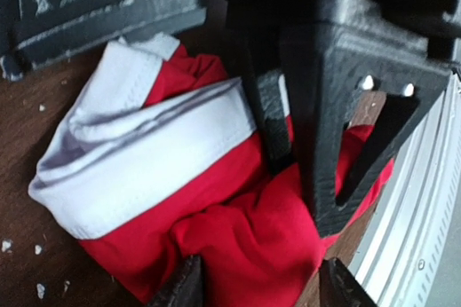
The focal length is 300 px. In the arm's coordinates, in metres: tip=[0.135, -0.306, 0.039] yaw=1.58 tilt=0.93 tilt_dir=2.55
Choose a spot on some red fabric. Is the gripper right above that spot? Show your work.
Red fabric: at (235, 216)
Going straight down, the gripper lands at: (263, 271)
Gap right in the picture ≈ -0.008 m
Gap up in the picture ≈ 0.019 m
Picture right, in the arm's axes = (cos(yaw), sin(yaw)) = (cos(1.58), sin(1.58)) = (-0.009, 1.000)
Picture up, in the arm's axes = (-sin(yaw), cos(yaw)) = (-1.000, -0.009)
Move = gap right × picture right + gap up × picture up = -0.008 × (-0.009, 1.000) + 0.019 × (-1.000, -0.009) = (-0.019, -0.008) m
New position = tip + move = (0.135, -0.306) + (-0.019, -0.008) = (0.116, -0.314) m
Length of the move = √((-0.019)² + (-0.008)²) = 0.021 m
Lined up (within 0.02 m)? 0.021 ≥ 0.02, so no
